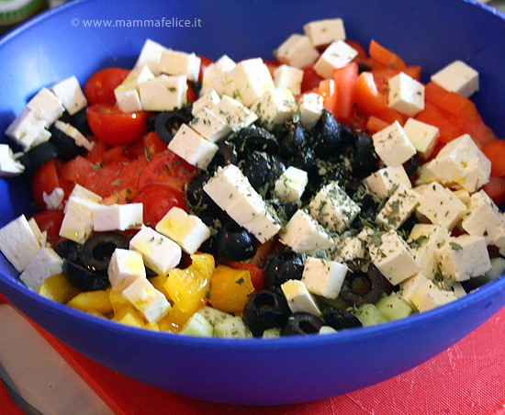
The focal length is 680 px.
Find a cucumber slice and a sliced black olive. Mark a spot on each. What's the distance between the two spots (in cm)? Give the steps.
Cucumber slice: pixel (232, 329), depth ≈ 20.9 cm
Sliced black olive: pixel (362, 283), depth ≈ 22.4 cm
Gap across the image ≈ 4.4 cm
Depth gap = 22.4 − 20.9 = 1.5 cm
Total distance = √(gap across the image² + depth gap²) = √(4.4² + 1.5²) = 4.6 cm
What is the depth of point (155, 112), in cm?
27.3
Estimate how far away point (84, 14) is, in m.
0.28
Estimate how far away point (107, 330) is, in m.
0.17
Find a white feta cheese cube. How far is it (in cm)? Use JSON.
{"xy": [461, 164], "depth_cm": 24.5}
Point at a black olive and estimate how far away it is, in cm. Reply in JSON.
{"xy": [265, 311], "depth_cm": 20.8}
